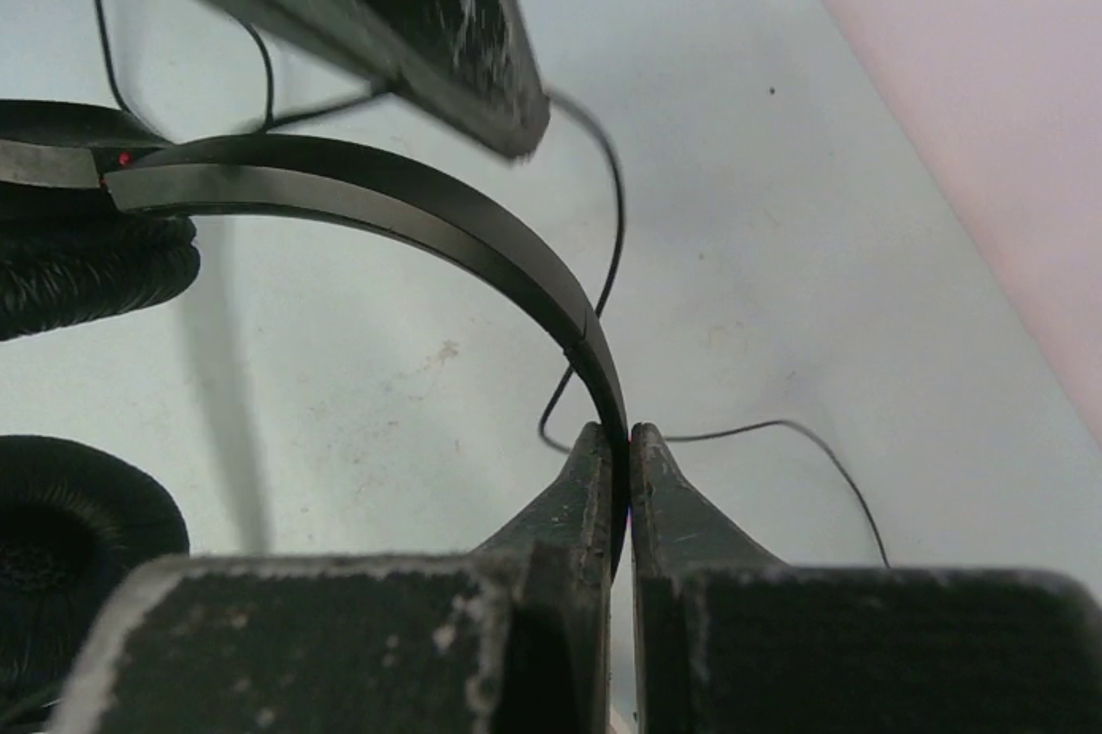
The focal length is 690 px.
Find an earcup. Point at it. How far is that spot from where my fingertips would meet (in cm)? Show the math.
Where the fingertips would meet: at (621, 436), depth ≈ 14.9 cm
Earcup: at (45, 274), depth ≈ 10.8 cm
Ahead = object depth - fingertip depth = 10.8 - 14.9 = -4.1 cm
Right of the fingertips ≈ -9.2 cm
Down from the fingertips ≈ -3.1 cm
Distance = √(ahead² + right² + down²) = √((-4.1)² + (-9.2)² + (-3.1)²) = 10.5 cm
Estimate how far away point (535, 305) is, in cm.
11.5
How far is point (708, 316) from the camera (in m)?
0.471
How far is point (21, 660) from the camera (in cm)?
14.7
